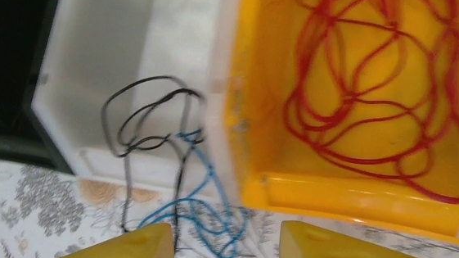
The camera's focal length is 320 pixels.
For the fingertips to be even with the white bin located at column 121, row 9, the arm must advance 18.0 cm.
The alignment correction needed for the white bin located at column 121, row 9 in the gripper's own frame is 7.5 cm left and 4.3 cm up.
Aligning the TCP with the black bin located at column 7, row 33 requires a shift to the left.
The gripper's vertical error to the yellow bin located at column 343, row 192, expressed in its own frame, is 2.6 cm down.
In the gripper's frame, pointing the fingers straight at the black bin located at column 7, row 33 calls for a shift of 18.2 cm left and 2.1 cm up.
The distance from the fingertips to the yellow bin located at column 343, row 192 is 8.2 cm.
